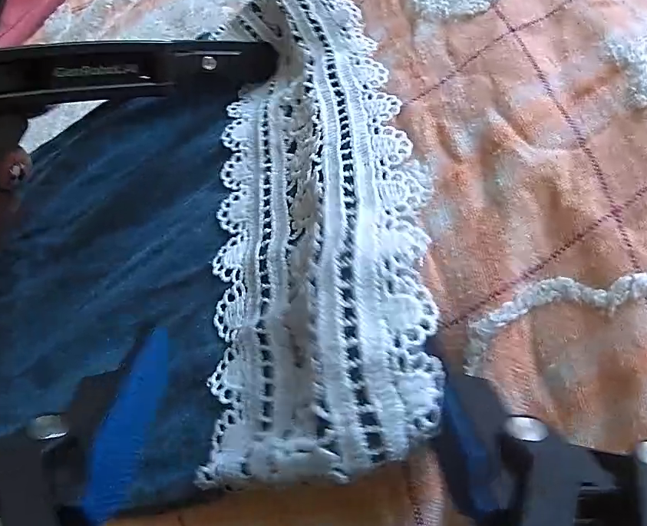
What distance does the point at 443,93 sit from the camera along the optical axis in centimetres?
15.0

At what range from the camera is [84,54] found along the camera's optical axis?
12.3cm

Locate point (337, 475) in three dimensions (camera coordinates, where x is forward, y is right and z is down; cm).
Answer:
(10.3, 0.4, 5.0)

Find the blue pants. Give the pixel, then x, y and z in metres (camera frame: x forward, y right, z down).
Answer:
(107, 249), at (0.185, -0.091, -0.004)

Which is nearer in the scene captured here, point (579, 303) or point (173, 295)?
point (579, 303)

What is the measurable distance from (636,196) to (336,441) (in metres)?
0.099

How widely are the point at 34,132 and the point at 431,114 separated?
35.3 cm

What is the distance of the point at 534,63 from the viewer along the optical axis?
0.445ft

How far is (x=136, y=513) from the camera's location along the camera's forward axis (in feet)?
0.474

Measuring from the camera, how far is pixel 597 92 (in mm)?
121

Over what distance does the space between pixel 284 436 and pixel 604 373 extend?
8.2 centimetres

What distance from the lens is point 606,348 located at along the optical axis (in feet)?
0.329

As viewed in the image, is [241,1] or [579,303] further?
[241,1]

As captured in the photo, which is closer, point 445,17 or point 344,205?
point 344,205

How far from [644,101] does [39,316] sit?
256 millimetres

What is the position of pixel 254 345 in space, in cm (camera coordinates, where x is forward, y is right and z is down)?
(13.1, -1.9, 2.3)

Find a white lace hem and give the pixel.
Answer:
(321, 266)

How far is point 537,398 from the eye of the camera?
106 mm

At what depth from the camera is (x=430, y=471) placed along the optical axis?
112 millimetres
